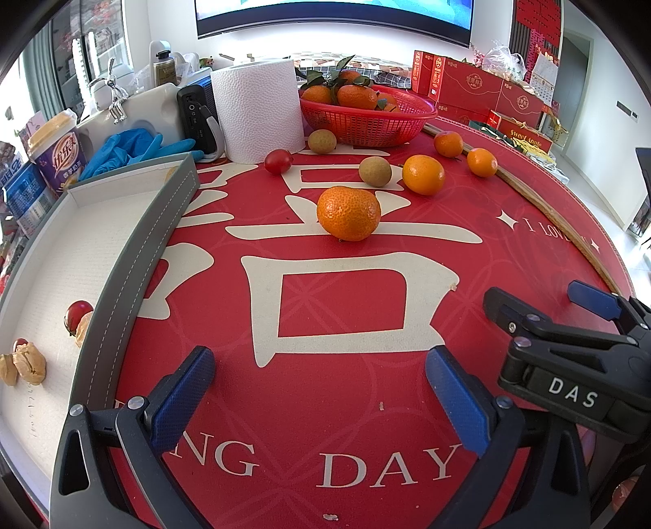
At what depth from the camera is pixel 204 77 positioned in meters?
0.212

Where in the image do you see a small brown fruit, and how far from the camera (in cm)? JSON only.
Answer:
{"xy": [374, 172], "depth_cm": 18.0}

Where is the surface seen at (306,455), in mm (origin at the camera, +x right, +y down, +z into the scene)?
(-5, 75, 87)

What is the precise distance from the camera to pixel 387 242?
0.516 feet

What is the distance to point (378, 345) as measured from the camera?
0.118 m

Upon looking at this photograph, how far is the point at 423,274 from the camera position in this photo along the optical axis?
142mm

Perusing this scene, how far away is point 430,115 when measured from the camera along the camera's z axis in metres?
0.198

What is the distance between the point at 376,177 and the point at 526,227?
6.17 inches

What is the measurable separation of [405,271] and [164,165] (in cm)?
21.8

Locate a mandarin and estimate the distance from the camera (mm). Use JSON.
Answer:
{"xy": [349, 213], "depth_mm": 134}

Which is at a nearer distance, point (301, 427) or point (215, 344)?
point (301, 427)

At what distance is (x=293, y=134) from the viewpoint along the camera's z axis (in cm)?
21.5

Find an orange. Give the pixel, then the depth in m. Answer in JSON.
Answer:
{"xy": [423, 175], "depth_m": 0.170}

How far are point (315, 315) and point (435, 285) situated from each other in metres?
0.073

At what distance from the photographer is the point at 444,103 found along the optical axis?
98.1cm

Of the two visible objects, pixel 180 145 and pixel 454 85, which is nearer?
pixel 180 145

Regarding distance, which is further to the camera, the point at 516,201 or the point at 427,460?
the point at 516,201

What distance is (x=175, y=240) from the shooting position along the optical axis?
16.1 cm

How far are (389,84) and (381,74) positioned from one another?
0.081 metres

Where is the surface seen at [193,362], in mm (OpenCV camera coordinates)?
(-51, 35, 89)
